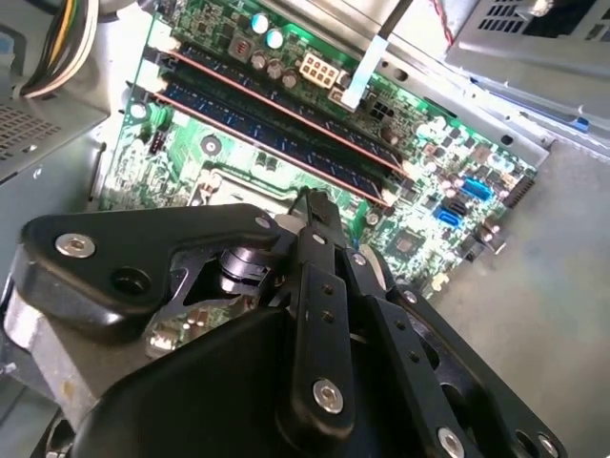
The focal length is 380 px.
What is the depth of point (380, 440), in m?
0.067
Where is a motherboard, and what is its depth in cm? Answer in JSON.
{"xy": [238, 116], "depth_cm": 20.1}
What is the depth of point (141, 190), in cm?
23.6
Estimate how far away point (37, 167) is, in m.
0.155
